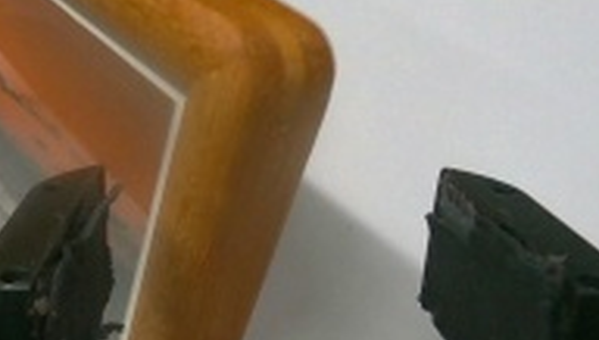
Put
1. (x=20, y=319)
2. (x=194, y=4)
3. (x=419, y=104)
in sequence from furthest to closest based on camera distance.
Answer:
(x=419, y=104) > (x=194, y=4) > (x=20, y=319)

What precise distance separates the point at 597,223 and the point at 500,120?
4.9 centimetres

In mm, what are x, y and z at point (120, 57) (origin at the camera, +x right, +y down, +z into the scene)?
(-26, -16, 96)

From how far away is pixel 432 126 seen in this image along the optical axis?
0.24 metres

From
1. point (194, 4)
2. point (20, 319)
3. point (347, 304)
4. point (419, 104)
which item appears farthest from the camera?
point (419, 104)

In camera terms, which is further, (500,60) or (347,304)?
(500,60)

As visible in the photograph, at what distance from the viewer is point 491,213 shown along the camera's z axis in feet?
0.28

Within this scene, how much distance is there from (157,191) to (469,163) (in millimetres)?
155

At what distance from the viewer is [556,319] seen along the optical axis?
73 mm

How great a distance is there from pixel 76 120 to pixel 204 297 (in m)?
0.04

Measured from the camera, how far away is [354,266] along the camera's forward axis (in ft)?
0.67

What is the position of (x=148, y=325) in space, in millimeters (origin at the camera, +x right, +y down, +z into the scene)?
(-28, 29, 122)

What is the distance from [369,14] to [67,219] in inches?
9.01

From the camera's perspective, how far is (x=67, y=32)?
11.0cm

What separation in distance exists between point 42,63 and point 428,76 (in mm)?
168

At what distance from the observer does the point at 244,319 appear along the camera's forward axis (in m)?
0.13

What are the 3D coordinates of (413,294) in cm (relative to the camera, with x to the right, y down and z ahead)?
(3.2, 3.6, 19.8)

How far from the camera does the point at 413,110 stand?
25.0cm

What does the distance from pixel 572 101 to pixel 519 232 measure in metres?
0.18

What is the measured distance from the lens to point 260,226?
0.368 feet

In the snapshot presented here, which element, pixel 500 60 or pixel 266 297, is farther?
pixel 500 60

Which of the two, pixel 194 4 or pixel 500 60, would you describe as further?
pixel 500 60

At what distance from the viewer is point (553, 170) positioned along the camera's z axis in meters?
0.23
